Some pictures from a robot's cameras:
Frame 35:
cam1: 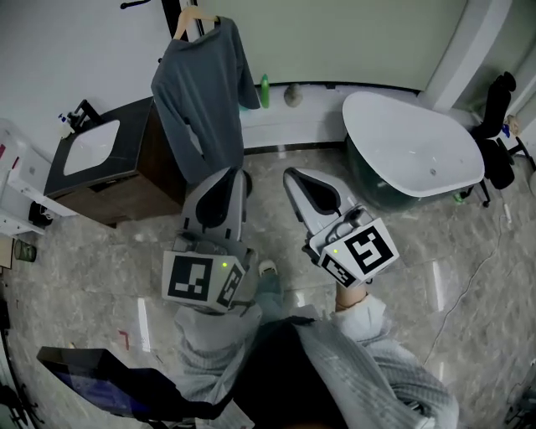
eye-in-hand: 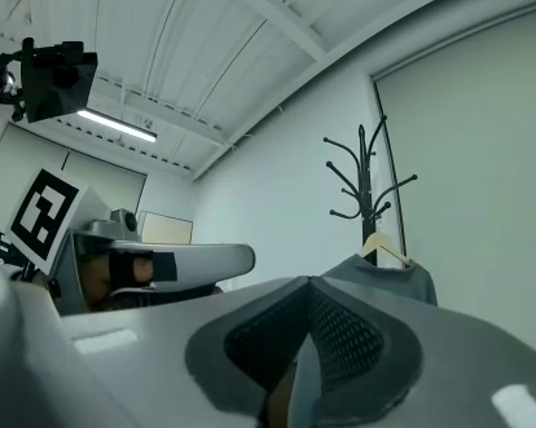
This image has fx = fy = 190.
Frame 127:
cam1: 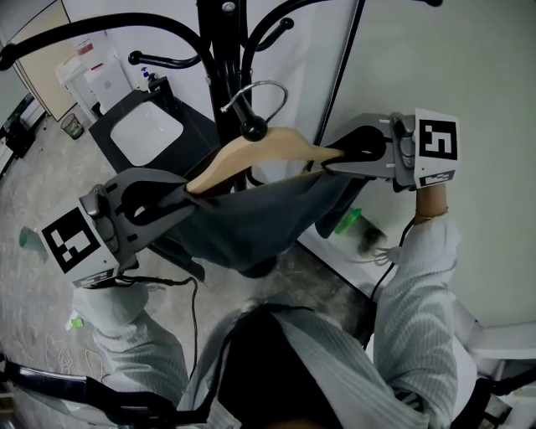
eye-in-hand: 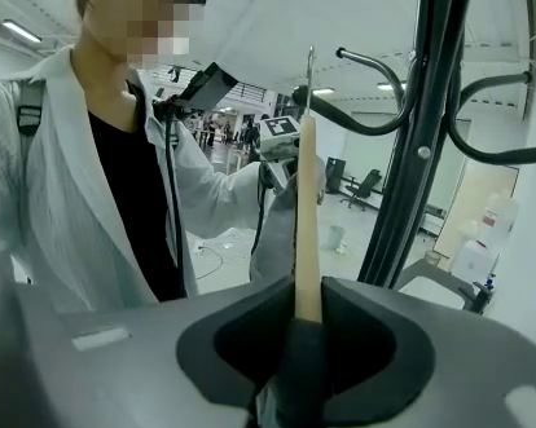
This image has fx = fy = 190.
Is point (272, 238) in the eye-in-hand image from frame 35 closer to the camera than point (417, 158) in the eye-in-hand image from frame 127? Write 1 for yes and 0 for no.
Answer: 0
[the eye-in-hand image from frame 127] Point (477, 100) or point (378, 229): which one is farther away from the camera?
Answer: point (477, 100)
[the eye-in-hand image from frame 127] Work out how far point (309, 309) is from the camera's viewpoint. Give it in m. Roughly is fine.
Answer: 0.1m
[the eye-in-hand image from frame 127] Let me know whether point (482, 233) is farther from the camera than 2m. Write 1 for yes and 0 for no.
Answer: 0
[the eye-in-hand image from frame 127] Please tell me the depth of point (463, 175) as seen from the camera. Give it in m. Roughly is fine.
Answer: 2.2m
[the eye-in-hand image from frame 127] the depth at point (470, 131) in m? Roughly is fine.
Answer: 2.1m
